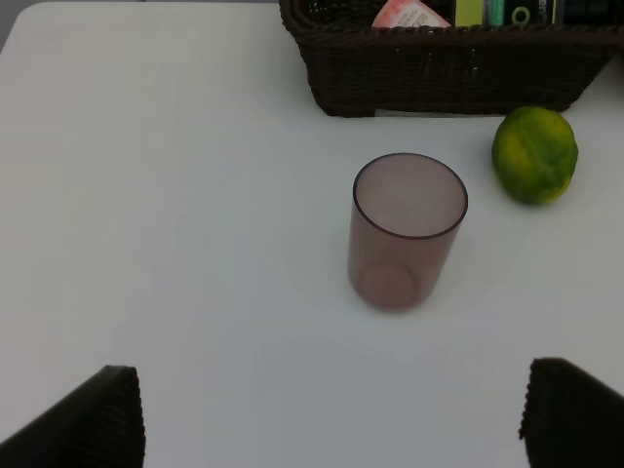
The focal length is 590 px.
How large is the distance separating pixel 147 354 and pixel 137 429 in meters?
0.276

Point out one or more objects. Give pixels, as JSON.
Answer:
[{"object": "cup", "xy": [407, 230]}]

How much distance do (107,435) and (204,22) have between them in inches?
22.80

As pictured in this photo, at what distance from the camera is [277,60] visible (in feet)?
1.908

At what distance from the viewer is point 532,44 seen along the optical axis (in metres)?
0.447

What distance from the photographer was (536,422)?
4.58 inches

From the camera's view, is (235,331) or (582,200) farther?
(582,200)

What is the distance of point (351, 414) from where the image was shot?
36.3cm

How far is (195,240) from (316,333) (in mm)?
120

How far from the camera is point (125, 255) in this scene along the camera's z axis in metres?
0.433

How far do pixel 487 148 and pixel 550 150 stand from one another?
0.283ft

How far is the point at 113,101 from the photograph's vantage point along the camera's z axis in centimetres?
53.7

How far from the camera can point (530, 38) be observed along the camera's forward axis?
0.437 meters

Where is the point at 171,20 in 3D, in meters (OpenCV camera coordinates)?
(-0.151, -0.224, 0.619)

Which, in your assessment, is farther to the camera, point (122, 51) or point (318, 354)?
point (122, 51)

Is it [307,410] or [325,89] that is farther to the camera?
[325,89]

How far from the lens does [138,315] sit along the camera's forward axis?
1.319 feet

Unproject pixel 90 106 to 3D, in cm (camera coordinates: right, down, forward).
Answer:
(-20.2, -11.6, 53.2)
